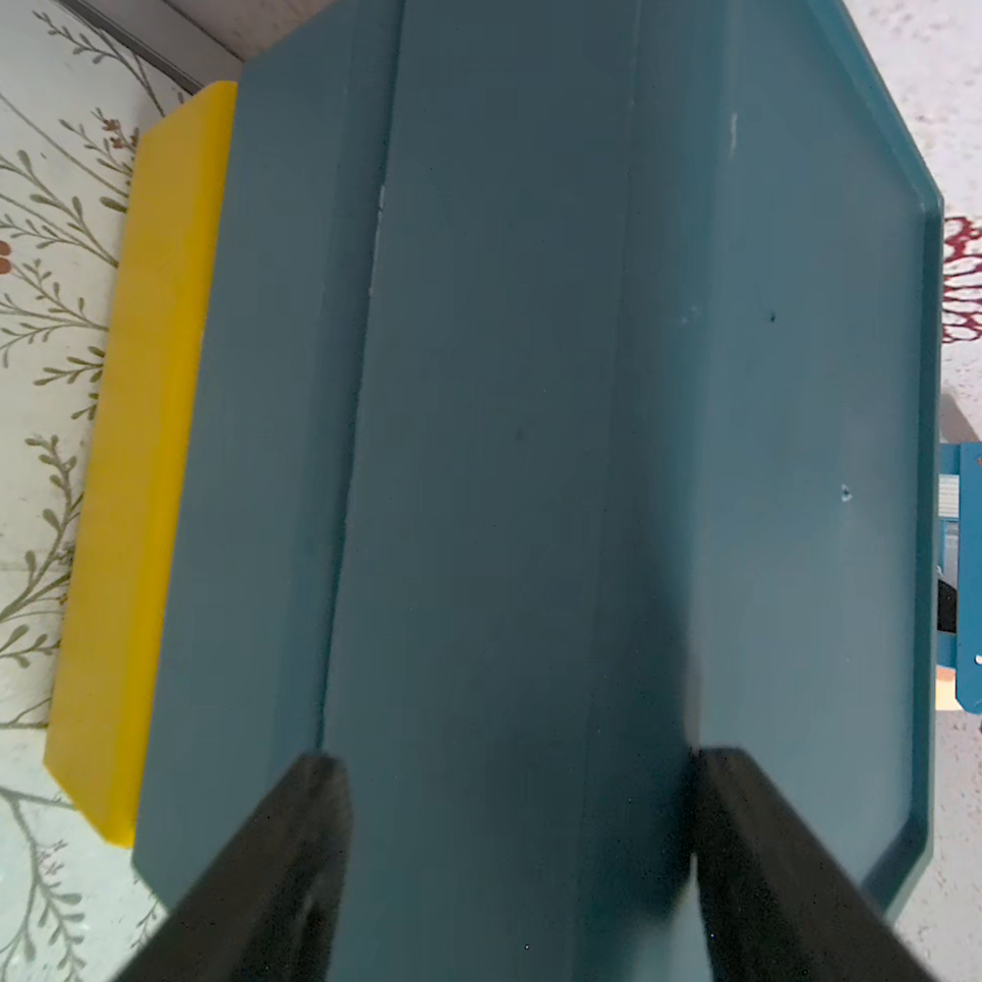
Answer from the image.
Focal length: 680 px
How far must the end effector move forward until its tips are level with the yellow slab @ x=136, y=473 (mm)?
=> 97
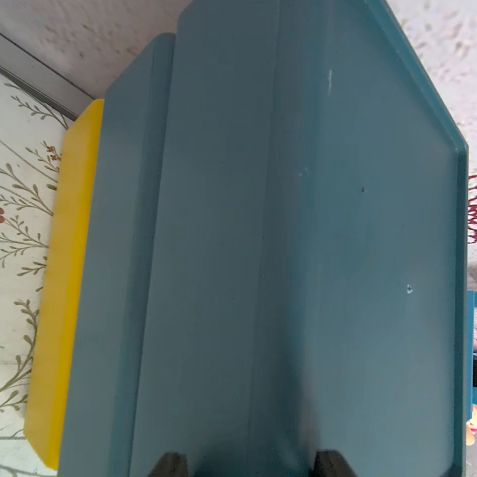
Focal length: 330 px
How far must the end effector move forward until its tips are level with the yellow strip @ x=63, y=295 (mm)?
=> 98
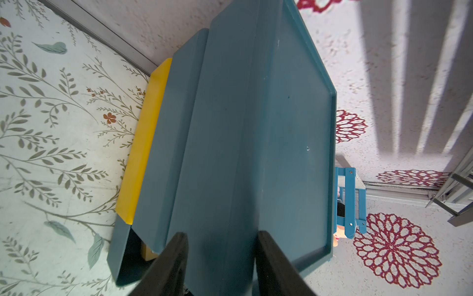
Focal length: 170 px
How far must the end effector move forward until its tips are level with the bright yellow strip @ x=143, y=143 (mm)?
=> 121
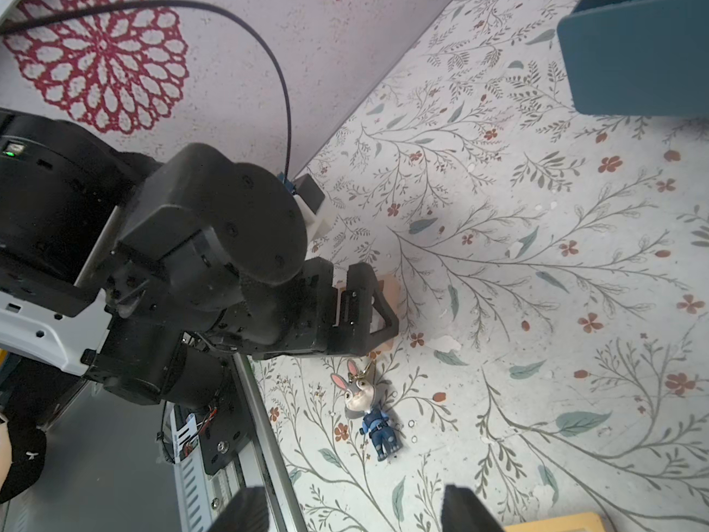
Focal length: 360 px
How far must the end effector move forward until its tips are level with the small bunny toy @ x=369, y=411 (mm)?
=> 174
